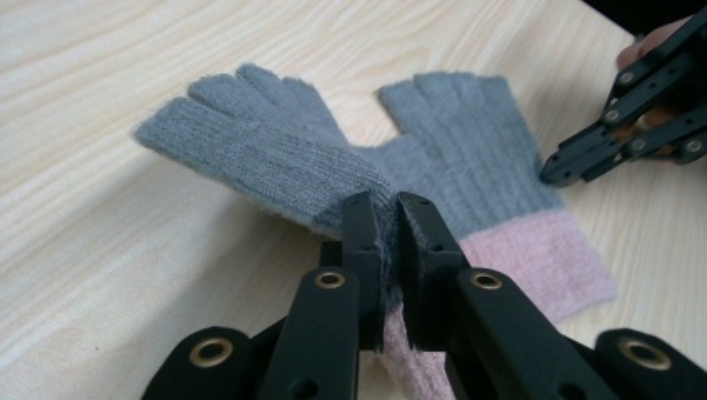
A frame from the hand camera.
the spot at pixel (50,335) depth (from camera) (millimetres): 125
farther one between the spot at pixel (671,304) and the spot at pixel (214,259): spot at pixel (671,304)
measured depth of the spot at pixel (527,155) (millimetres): 228
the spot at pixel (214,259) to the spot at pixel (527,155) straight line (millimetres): 192
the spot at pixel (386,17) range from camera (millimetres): 261
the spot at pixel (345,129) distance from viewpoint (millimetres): 203
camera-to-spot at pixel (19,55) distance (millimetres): 168
